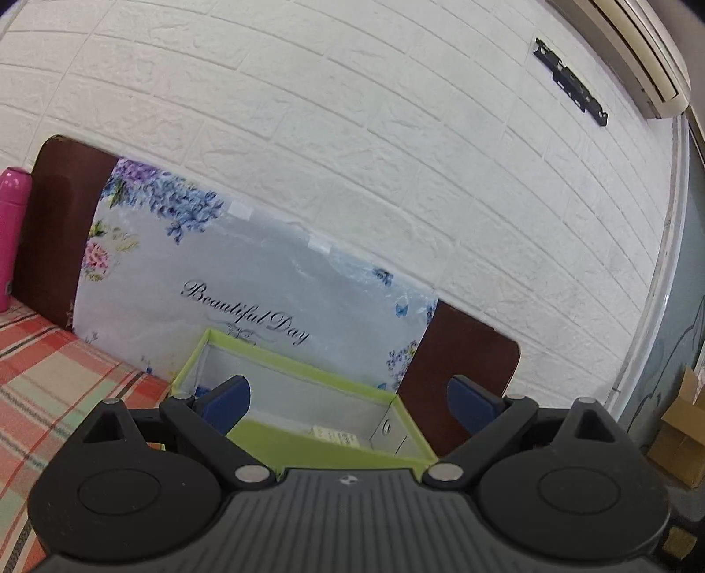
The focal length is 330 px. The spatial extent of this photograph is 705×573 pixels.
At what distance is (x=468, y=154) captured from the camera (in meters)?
0.450

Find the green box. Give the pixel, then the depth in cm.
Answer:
[317,445], 27.6 cm

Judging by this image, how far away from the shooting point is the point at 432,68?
407 mm

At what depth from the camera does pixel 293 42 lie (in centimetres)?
35.7

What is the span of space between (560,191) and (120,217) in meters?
0.721

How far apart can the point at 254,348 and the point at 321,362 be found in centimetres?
9.3

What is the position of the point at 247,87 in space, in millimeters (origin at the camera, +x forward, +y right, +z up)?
(362, -136, 285)

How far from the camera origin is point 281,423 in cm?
42.5

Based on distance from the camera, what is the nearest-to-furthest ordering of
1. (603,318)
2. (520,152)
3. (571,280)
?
(520,152), (571,280), (603,318)

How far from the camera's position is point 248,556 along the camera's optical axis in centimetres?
3.7

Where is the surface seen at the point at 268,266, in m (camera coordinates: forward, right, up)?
(0.397, -0.098, 0.039)

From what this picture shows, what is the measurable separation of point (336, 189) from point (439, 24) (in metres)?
0.358

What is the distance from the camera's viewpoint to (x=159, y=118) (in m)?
0.343

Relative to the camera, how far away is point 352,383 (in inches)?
17.48

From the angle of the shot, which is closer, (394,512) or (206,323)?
(394,512)

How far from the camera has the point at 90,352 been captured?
0.337 m

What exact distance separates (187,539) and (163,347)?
16.36 inches

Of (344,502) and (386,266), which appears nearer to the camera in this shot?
(344,502)

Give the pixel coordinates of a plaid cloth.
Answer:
(49,379)
